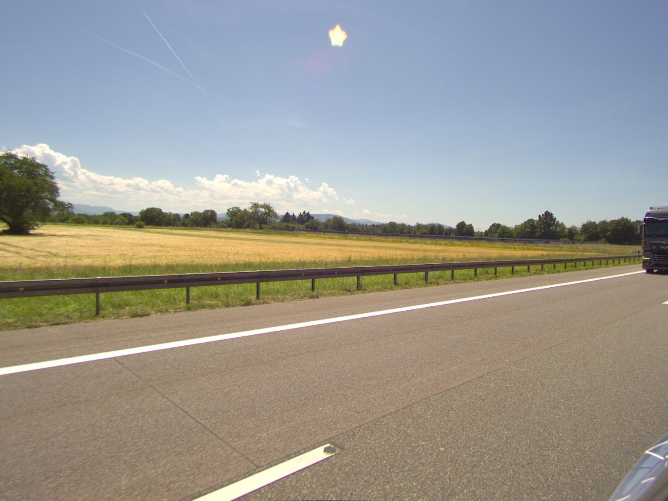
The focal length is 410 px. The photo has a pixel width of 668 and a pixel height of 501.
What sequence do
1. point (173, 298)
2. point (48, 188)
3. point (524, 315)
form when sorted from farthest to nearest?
point (48, 188)
point (173, 298)
point (524, 315)

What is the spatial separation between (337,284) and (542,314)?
7303 millimetres

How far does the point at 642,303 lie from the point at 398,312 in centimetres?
668

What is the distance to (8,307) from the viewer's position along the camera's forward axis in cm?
918

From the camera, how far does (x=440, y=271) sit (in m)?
20.6

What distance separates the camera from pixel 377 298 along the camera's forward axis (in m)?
11.3

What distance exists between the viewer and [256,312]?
8.85 meters

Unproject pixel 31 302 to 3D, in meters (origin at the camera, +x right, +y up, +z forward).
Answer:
(-6.95, -1.15, 9.43)

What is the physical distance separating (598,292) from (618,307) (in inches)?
152

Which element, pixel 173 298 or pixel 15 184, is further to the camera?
pixel 15 184

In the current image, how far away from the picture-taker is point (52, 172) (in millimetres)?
66336

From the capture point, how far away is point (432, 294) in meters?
12.4

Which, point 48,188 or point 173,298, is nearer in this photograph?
point 173,298

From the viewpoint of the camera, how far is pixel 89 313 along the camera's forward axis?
884 centimetres

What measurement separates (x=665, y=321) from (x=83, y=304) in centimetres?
1276

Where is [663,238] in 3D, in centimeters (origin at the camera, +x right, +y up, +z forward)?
(1872, 66, 2391)

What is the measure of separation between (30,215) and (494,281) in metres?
68.2

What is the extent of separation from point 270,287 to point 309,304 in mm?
3888

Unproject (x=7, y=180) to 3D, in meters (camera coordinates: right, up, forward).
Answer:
(-45.73, 9.39, 57.15)

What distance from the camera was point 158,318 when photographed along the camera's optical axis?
26.4ft

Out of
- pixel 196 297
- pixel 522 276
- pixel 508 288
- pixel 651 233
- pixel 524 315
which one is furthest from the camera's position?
pixel 651 233

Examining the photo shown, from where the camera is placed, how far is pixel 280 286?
14.6 metres

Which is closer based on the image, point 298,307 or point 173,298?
point 298,307
